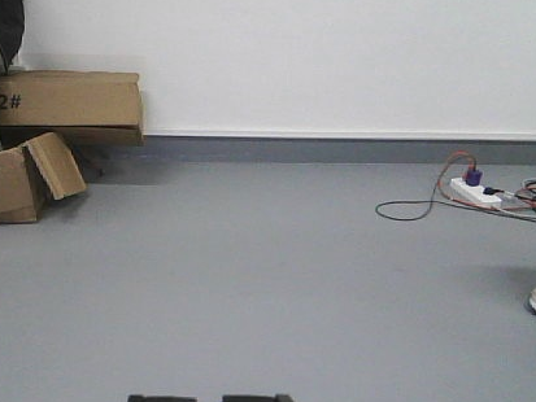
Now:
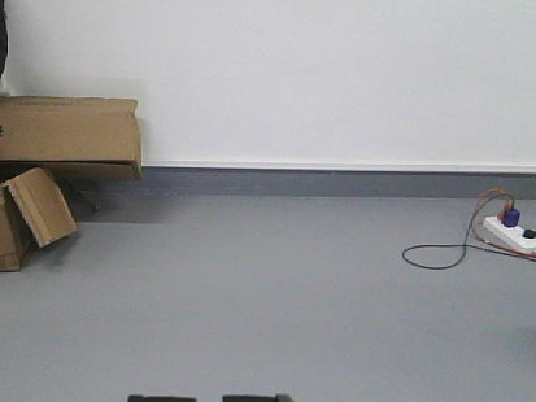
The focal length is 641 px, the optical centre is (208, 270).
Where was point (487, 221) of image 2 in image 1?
[453, 181]
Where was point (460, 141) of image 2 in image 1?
[429, 111]
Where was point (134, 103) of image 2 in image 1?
[136, 75]
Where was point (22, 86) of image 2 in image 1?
[36, 61]
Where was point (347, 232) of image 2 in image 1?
[327, 192]
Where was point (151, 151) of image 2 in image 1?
[152, 121]
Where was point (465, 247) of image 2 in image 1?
[431, 202]
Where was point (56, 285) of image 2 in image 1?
[70, 234]
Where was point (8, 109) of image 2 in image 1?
[24, 81]
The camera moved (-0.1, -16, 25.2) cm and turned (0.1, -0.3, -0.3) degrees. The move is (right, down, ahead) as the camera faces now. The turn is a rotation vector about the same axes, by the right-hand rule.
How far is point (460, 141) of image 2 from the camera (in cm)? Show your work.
Same point in image 1: (429, 111)
Lens distortion: small
With the camera's turn undone = (429, 111) rotated by (-0.1, 0.3, 0.3) degrees = (433, 113)
Disparity in y = 113 - 141 = -28 px
Pixels from centre = 113 - 270 = -157 px
Depth = (focal length * move down - pixels from centre * move ahead) / disparity = (641 * (-16) - (-157) * 25.2) / (-28) = (-10256 - (-3956.4)) / (-28) = -6299.6 / (-28) = 225.0 cm
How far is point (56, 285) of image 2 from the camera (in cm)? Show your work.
Same point in image 1: (70, 234)
Lens distortion: small
With the camera's turn undone = (70, 234) rotated by (-0.1, 0.3, 0.3) degrees = (74, 234)
Disparity in y = 234 - 285 = -51 px
Pixels from centre = 234 - 270 = -36 px
Depth = (focal length * move down - pixels from centre * move ahead) / disparity = (641 * (-16) - (-36) * 25.2) / (-51) = (-10256 - (-907.2)) / (-51) = -9348.8 / (-51) = 183.3 cm
